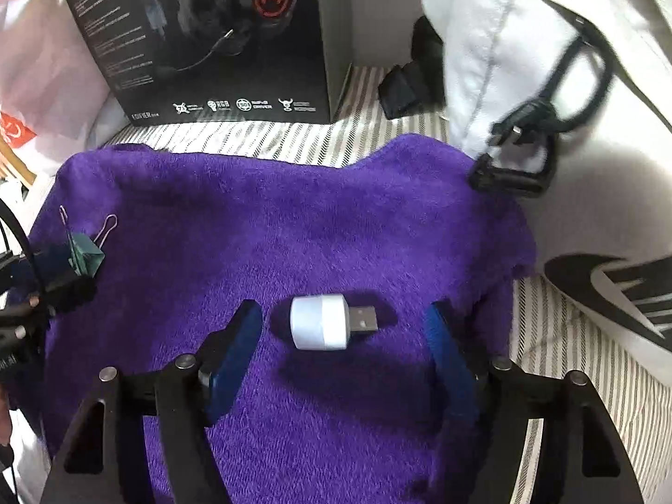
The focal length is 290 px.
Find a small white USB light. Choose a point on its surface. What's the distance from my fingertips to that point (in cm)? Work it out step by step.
Where the fingertips would meet: at (346, 309), depth ~ 12.9 cm
Small white USB light: at (326, 321), depth ~ 10.5 cm
Forward = object depth - fingertip depth = 10.5 - 12.9 = -2.4 cm
Right of the fingertips ~ -0.8 cm
Down from the fingertips ~ -0.2 cm
Straight-line distance = sqrt(forward**2 + right**2 + down**2) = sqrt((-2.4)**2 + (-0.8)**2 + (-0.2)**2) = 2.5 cm
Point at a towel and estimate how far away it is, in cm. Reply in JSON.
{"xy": [291, 231], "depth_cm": 14.2}
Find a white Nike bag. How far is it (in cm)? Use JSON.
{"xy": [570, 100], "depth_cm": 5.7}
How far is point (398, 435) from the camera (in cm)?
9.8
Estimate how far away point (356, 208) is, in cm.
12.6
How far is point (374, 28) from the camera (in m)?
0.201
